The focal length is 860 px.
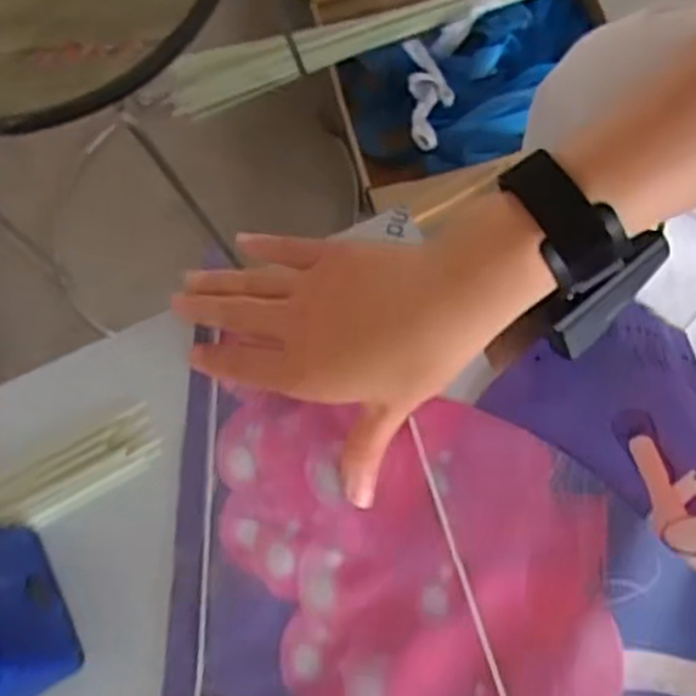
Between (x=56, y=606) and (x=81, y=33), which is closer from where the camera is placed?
(x=56, y=606)

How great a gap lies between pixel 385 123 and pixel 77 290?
15.66 inches

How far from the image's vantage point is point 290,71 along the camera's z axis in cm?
98.8

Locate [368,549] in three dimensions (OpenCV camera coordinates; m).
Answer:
(0.012, 0.092, 0.424)

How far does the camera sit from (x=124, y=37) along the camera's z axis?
582mm

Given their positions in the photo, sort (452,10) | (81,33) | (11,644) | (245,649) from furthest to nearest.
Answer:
(452,10) → (81,33) → (245,649) → (11,644)

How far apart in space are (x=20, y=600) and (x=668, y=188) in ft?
1.06

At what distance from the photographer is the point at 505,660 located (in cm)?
39.7

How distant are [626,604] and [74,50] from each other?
1.569 feet

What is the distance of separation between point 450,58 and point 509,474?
27.66 inches

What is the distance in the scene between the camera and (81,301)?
97.6cm

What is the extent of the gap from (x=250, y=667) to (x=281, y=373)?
0.13 metres

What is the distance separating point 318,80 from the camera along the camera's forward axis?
974 mm

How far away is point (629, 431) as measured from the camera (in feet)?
1.38

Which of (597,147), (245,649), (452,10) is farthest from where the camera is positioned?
(452,10)

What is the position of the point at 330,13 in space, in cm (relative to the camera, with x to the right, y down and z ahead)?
(-2.1, -41.1, 102.5)

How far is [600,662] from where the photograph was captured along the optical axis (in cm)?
39.0

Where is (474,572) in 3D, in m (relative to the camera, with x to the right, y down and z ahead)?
(0.060, 0.101, 0.410)

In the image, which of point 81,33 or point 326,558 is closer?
point 326,558

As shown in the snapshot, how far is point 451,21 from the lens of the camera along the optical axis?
975mm

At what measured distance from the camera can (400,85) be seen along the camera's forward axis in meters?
1.03

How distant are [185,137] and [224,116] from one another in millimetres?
49
